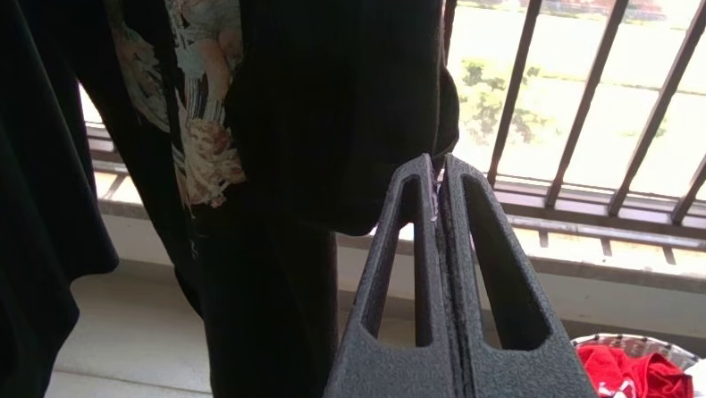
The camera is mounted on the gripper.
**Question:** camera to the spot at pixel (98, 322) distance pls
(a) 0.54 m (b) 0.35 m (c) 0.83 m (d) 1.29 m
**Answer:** d

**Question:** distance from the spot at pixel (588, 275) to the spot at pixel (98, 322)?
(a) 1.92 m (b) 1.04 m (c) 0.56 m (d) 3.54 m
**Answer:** b

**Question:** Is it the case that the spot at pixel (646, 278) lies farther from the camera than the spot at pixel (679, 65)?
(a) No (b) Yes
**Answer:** b

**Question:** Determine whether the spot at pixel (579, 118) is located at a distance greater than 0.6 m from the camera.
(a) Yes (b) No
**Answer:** a

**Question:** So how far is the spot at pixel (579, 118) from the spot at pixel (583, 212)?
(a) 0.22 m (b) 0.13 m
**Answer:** a

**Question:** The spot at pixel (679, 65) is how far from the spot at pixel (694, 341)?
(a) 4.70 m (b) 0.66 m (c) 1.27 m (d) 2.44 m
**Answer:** b

